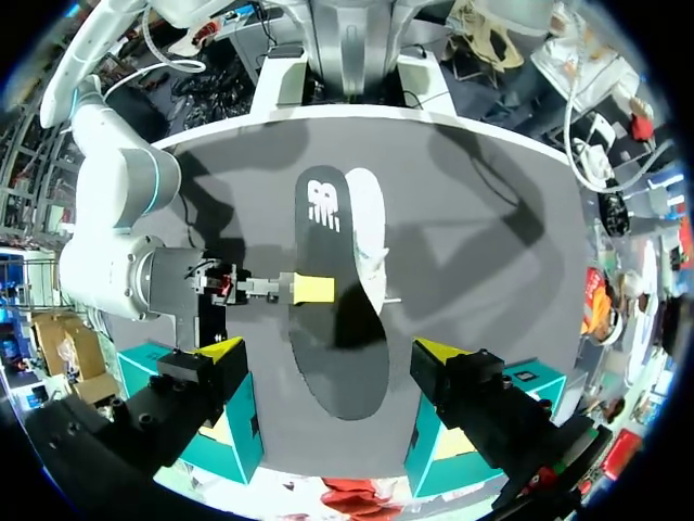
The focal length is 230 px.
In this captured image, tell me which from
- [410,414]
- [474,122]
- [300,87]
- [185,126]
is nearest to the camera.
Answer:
[410,414]

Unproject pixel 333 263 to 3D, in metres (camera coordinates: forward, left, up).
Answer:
(0.215, 0.004, -0.005)

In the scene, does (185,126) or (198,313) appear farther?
(185,126)

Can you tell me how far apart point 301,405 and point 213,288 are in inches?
16.82

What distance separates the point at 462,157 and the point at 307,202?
45.5cm

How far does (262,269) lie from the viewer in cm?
47.6

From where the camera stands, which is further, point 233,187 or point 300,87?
point 300,87

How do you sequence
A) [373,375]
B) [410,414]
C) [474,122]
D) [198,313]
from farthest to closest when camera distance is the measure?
[474,122]
[410,414]
[373,375]
[198,313]

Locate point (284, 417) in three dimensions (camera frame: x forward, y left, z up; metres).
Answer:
(0.452, 0.128, -0.388)

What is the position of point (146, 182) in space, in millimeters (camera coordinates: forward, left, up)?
(211, 249, 98)

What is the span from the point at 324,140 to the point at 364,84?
1.350 ft

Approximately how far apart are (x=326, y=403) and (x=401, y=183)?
43.8cm

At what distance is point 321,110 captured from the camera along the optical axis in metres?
0.498

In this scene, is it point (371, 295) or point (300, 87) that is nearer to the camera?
point (371, 295)

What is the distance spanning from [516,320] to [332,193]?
0.546 m

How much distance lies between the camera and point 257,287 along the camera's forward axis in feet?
0.607

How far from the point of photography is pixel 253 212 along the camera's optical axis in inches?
19.08

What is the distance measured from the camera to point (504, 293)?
0.439 metres

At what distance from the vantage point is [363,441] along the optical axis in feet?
1.427

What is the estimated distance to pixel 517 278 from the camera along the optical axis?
0.438 metres

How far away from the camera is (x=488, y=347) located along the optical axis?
1.418ft

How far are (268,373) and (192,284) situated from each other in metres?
0.383

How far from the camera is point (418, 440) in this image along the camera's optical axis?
38.2 cm
